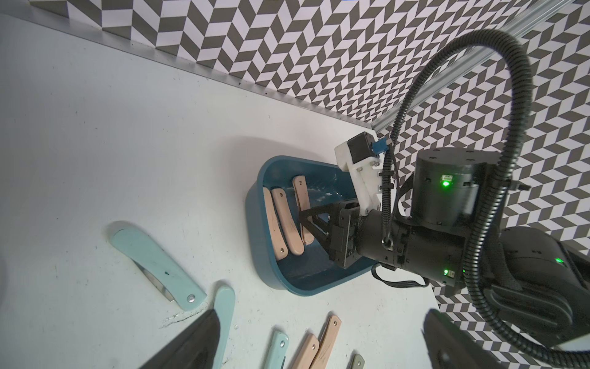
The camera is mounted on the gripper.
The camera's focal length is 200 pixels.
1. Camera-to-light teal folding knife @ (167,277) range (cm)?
about 19.7 cm
